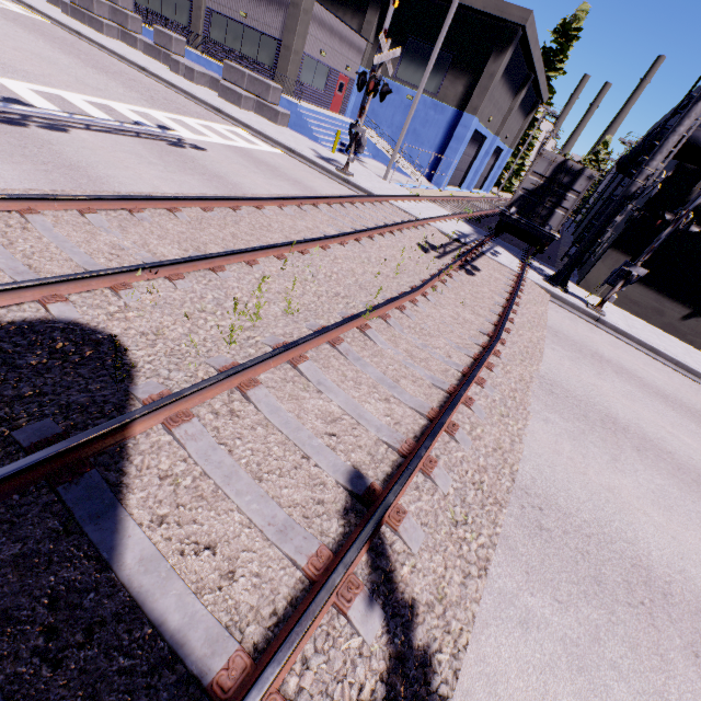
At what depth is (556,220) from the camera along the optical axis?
1551 cm

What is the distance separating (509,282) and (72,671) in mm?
13319

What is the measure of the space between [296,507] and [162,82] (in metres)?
24.3

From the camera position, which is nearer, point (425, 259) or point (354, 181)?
point (425, 259)

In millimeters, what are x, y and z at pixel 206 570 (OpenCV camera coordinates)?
(-1032, 1574, 2512)

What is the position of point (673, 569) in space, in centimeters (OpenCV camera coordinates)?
(418, 283, 454)

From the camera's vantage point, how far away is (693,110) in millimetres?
10914

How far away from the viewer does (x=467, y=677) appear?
2.76m

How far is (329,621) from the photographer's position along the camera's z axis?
255 cm

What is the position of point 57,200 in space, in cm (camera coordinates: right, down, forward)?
(-442, -225, 529)

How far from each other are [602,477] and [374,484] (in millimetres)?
4346

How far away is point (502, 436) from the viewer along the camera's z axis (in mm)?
5281

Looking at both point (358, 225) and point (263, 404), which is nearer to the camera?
point (263, 404)

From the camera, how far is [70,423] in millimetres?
2943

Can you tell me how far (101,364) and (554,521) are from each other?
5597 mm

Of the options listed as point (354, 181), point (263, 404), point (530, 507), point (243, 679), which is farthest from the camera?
point (354, 181)

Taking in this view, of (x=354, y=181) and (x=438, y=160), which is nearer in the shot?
(x=354, y=181)

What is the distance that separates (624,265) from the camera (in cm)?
1238

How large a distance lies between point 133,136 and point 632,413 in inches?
589

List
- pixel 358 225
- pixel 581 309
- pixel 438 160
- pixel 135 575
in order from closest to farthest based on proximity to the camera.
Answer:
pixel 135 575
pixel 358 225
pixel 581 309
pixel 438 160

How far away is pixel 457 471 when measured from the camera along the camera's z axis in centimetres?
429

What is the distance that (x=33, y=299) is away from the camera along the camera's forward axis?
3.75 metres

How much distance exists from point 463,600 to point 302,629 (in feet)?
5.49
